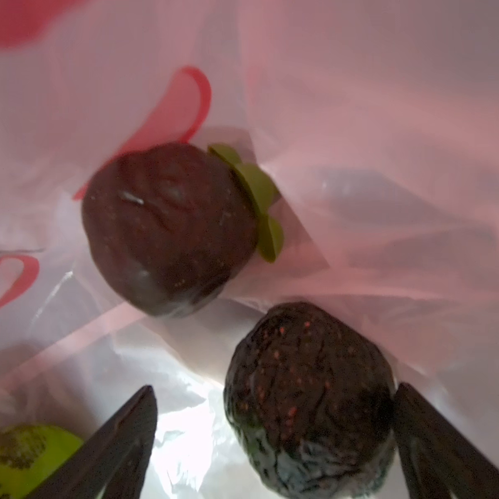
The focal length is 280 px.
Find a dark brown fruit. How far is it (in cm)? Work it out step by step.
Location: (168, 215)
Edges: (122, 155), (214, 295)
Size in the image = √((214 − 122)² + (295 − 155)²) = 168 px
Real size ≈ 5.5 cm
Depth = focal length × real size / size in the image = 280 × 5.5 / 168 = 9.2 cm
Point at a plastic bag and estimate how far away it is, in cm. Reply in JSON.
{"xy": [456, 134], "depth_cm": 12.6}
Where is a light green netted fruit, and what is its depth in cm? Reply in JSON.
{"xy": [5, 463], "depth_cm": 11.1}
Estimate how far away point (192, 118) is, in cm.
13.2
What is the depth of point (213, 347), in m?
0.138
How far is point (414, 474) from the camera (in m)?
0.080
